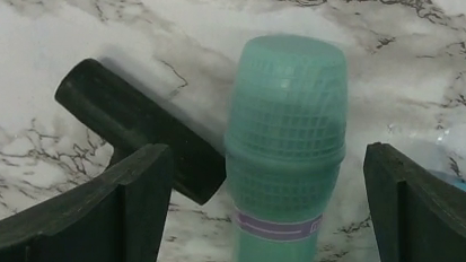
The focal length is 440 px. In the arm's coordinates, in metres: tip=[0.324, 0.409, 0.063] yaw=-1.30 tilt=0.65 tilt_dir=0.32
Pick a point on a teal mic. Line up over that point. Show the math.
Teal mic: at (289, 105)
Going straight down, the gripper lands at: (268, 155)
Error right in the picture ≈ 0.008 m
Error up in the picture ≈ 0.017 m
Picture right, in the arm's axes = (cos(yaw), sin(yaw)) = (cos(-1.30), sin(-1.30)) = (0.267, -0.964)
Picture up, in the arm's axes = (-sin(yaw), cos(yaw)) = (0.964, 0.267)
Move = error right × picture right + error up × picture up = 0.008 × (0.267, -0.964) + 0.017 × (0.964, 0.267) = (0.019, -0.003) m
Goal = tip + move = (0.324, 0.409) + (0.019, -0.003) = (0.343, 0.406) m
Distance to move = √(0.019² + (-0.003)²) = 0.019 m
Lined up before the move (within 0.02 m)? 0.019 < 0.02, so yes
